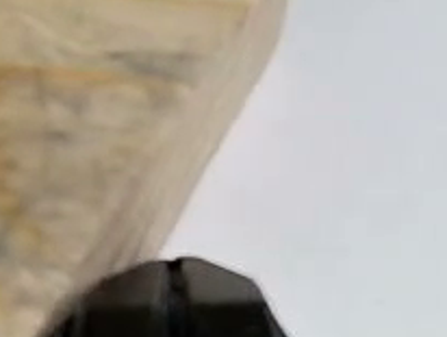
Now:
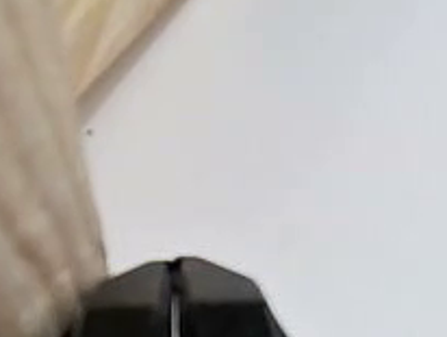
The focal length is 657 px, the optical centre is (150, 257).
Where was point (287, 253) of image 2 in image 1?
[366, 217]
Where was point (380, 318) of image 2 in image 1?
out of view
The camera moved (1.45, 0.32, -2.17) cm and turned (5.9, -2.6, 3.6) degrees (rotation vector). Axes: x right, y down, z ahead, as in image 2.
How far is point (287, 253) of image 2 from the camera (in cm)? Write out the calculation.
In image 1: (366, 217)
Lens distortion: small
Without the rotation = (366, 217) rotated by (-5.9, 2.6, -3.6) degrees = (398, 270)
Parallax in x = 398 - 287 = 111 px
Pixels from centre = 398 - 150 = 248 px
Depth = (focal length × move right - pixels from centre × move ahead) / parallax = (657 × 1.45 - 248 × (-2.17)) / 111 = (952.65 - (-538.16)) / 111 = 1490.81 / 111 = 13.4 cm
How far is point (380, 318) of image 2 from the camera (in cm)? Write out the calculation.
In image 1: out of view, so can't triangulate
Estimated depth ≈ 12.2 cm
